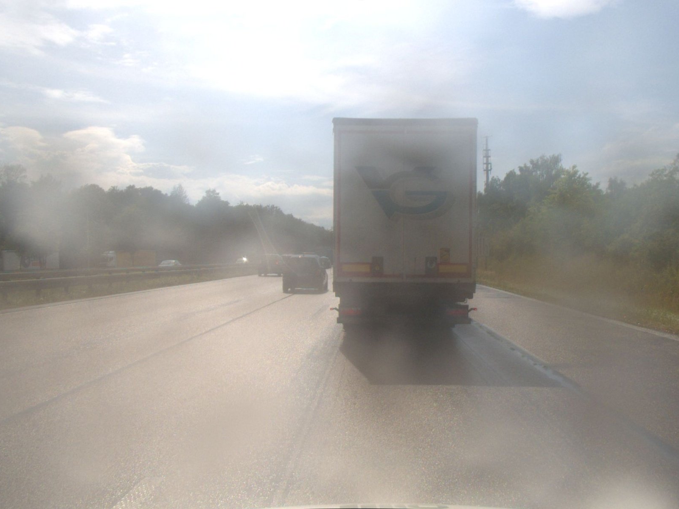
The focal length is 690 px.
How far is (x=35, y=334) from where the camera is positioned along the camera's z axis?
12.9 m

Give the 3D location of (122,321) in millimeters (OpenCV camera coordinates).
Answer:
(-4911, 1444, 15629)

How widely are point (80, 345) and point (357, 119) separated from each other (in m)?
5.86

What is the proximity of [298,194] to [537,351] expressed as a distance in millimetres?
4725

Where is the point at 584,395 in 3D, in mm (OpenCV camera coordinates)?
(2708, 1491, 7515)

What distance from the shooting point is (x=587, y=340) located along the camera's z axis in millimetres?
12404

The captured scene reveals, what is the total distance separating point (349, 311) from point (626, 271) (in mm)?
27906

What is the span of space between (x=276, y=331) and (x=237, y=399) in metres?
6.03

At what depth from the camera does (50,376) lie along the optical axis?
8.75m

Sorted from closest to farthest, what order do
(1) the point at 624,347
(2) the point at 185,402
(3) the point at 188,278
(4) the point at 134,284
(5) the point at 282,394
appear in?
1. (2) the point at 185,402
2. (5) the point at 282,394
3. (1) the point at 624,347
4. (4) the point at 134,284
5. (3) the point at 188,278

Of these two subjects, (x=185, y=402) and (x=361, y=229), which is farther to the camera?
(x=361, y=229)

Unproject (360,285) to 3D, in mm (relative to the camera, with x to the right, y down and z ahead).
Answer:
(379, 513, 12070)

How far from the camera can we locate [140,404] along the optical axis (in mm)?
7165

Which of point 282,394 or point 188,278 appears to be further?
point 188,278

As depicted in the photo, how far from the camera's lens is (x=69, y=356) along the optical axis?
10.3 meters

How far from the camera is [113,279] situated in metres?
27.6

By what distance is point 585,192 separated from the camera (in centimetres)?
5988

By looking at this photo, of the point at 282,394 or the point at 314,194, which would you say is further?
the point at 314,194

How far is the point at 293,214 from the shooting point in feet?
38.8

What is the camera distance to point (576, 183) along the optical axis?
195 feet

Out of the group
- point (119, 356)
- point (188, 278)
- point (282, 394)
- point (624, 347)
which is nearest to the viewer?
point (282, 394)

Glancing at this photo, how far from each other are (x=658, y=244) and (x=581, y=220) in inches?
718

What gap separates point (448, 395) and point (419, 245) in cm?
495
